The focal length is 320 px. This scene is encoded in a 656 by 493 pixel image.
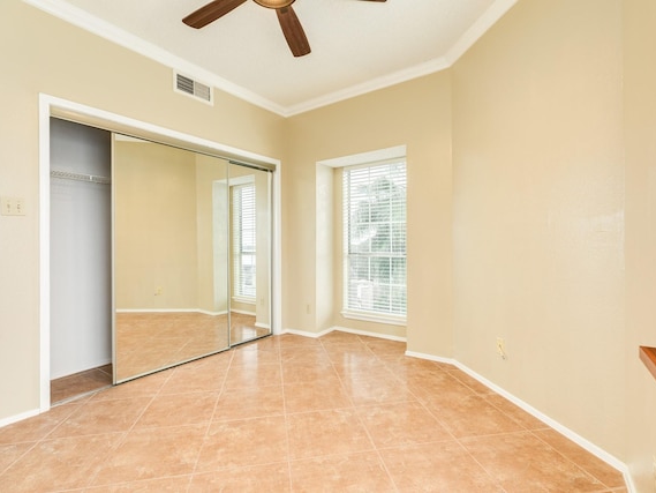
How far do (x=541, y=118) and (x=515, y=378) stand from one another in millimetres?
1789

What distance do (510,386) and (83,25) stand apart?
13.6 ft

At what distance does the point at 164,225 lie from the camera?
303cm

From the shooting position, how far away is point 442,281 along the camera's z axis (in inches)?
122

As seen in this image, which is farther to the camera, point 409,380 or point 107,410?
point 409,380

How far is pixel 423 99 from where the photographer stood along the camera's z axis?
10.5ft

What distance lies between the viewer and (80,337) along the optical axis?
287 cm

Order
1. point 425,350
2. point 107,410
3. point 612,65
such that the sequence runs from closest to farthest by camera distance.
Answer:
point 612,65
point 107,410
point 425,350

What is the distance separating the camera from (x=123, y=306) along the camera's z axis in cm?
271

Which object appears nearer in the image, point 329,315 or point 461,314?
point 461,314

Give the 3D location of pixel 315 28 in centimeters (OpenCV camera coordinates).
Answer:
(-10, -176, 256)

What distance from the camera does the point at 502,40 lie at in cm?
235

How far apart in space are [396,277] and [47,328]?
327 centimetres

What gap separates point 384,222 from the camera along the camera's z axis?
13.0 ft

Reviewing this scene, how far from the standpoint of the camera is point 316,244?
4.02 metres

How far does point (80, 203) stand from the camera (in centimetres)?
286

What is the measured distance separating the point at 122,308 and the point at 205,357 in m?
0.99

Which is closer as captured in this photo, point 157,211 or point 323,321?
point 157,211

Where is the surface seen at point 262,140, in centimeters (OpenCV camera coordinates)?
(-81, -131, 390)

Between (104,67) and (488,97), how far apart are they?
3054 mm

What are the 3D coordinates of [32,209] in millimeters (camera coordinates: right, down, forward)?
(-1983, -247, 2137)

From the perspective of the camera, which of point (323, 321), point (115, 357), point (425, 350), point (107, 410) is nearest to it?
point (107, 410)

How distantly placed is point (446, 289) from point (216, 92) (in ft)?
10.2
